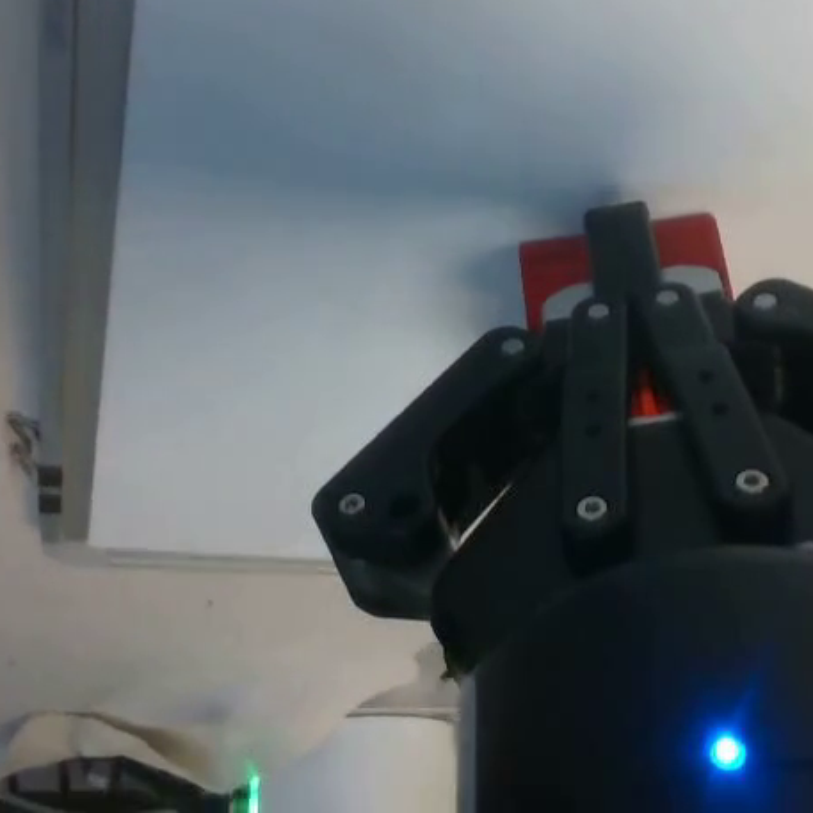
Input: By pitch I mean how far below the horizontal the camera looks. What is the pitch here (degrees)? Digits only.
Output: 29
